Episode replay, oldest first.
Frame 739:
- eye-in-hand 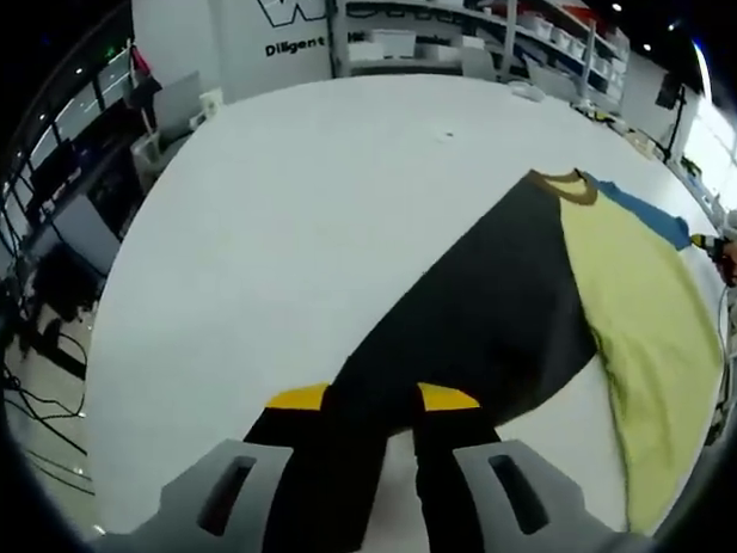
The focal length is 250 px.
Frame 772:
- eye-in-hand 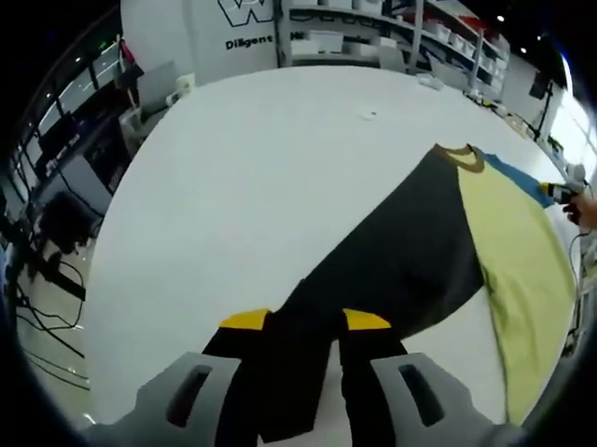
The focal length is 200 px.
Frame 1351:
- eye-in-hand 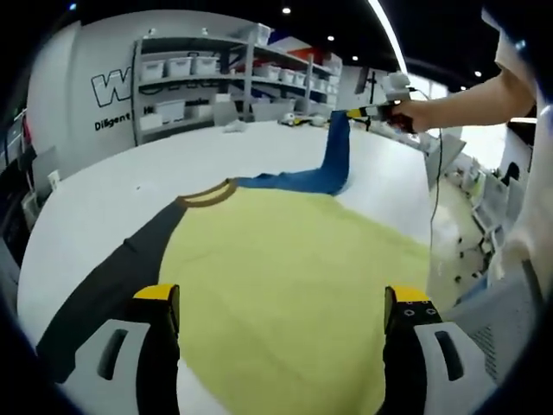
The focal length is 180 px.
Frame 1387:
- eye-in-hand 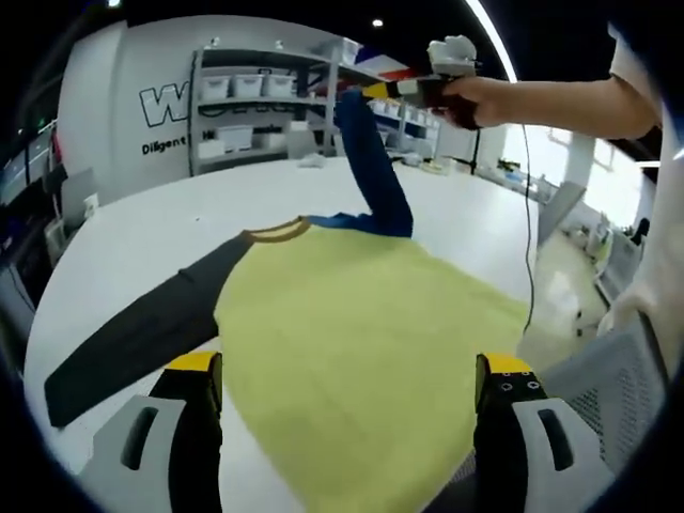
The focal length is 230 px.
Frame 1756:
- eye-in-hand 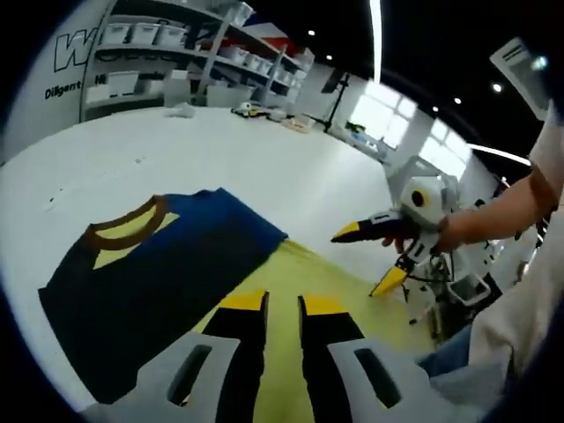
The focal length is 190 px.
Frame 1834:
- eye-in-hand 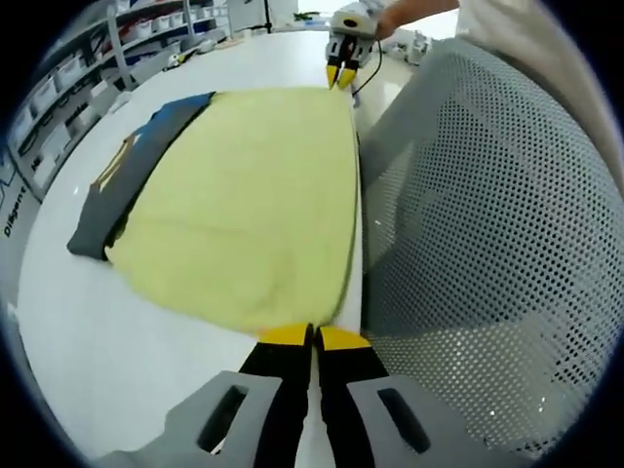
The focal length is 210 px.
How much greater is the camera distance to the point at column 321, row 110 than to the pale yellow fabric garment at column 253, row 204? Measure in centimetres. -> Just about 8.2 cm.
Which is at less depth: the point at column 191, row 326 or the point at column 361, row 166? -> The point at column 191, row 326.
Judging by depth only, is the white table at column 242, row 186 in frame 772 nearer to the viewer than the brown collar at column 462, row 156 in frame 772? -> yep
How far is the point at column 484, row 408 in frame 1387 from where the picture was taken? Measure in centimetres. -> 6.2 cm, roughly.
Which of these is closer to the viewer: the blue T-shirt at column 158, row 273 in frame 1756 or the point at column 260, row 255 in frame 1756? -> the blue T-shirt at column 158, row 273 in frame 1756
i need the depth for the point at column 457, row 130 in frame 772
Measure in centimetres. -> Roughly 32.0 cm.
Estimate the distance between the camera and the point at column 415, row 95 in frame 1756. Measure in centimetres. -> That's 374.0 cm.
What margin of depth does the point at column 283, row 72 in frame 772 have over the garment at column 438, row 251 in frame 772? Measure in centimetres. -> That's about 44.0 cm.
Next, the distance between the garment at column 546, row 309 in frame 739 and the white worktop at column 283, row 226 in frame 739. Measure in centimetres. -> roughly 21.7 cm
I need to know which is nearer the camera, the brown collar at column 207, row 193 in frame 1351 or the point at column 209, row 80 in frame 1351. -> The brown collar at column 207, row 193 in frame 1351 is closest.
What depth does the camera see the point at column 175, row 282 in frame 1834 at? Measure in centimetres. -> Depth: 13.6 cm.
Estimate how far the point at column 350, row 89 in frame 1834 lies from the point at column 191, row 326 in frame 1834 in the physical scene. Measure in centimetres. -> Best guess: 40.3 cm.
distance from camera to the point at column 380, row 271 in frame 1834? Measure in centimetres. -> Its depth is about 15.1 cm.
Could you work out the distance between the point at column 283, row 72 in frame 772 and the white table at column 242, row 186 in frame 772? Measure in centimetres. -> About 65.4 cm.
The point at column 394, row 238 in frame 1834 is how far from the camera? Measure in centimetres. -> Roughly 15.0 cm from the viewpoint.
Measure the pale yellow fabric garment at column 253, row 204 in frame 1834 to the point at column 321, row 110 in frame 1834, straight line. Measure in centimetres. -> About 17.8 cm apart.
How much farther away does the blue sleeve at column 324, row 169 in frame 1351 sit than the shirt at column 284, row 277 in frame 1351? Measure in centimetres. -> Roughly 24.2 cm.
